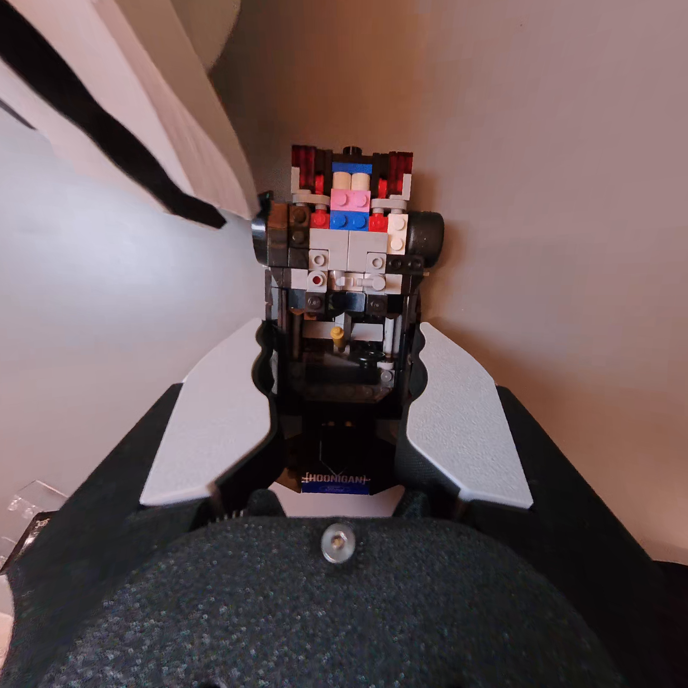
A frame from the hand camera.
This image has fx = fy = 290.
**Question:** Estimate how far from the lens the point at (455, 415) is.
**Answer:** 7.9 centimetres.

**Question:** Depth reading at the point at (44, 390)?
**Answer:** The point at (44, 390) sits about 15.4 centimetres away.

**Question:** Find the depth of the point at (607, 233).
**Answer:** The point at (607, 233) sits about 14.4 centimetres away.

